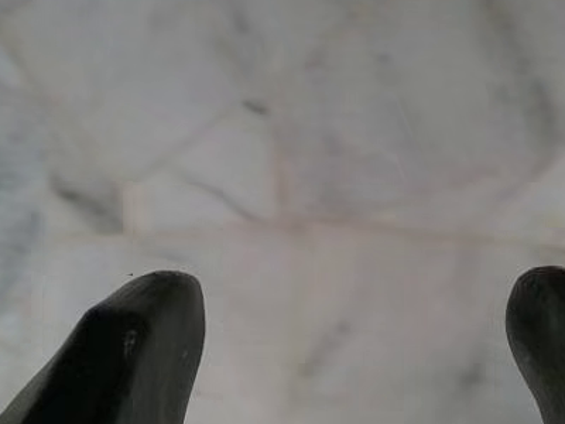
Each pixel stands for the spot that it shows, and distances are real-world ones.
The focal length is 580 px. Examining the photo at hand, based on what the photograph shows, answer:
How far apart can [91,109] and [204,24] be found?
20.4cm

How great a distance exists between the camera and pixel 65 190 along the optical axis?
820mm

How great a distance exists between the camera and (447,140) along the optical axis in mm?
796

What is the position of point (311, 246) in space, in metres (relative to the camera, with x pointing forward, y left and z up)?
(0.729, -0.037, -0.045)

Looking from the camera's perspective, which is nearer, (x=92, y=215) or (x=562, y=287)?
(x=562, y=287)

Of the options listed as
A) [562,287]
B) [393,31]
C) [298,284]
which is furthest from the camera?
[393,31]

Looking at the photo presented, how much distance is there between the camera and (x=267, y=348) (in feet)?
2.227

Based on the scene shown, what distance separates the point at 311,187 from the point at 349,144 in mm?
84

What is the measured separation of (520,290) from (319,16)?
81.8cm

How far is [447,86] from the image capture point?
82.0 cm

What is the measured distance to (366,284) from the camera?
0.701 m

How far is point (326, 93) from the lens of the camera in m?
0.827

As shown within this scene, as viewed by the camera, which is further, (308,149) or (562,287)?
(308,149)

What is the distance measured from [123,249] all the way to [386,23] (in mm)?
491

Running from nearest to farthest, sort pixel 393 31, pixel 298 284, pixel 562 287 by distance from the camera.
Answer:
pixel 562 287 < pixel 298 284 < pixel 393 31

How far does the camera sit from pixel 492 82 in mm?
815

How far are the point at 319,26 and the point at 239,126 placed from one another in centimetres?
19.3

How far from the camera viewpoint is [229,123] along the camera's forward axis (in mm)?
823

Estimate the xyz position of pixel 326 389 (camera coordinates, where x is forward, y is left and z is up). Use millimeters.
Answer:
(656, -52, -206)

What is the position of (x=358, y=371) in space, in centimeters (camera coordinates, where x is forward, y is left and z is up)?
(66.0, -8.9, -18.6)

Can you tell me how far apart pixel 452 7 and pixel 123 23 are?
0.483 meters

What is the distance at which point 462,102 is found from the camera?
81.1 cm

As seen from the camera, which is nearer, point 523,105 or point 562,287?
point 562,287
